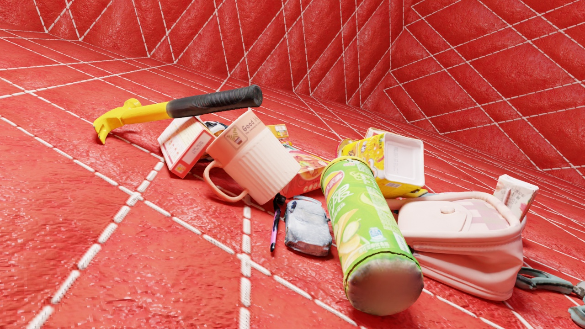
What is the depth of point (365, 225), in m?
0.42
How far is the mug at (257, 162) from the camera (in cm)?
56.7
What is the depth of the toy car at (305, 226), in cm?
51.5
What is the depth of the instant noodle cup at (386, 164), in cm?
67.3
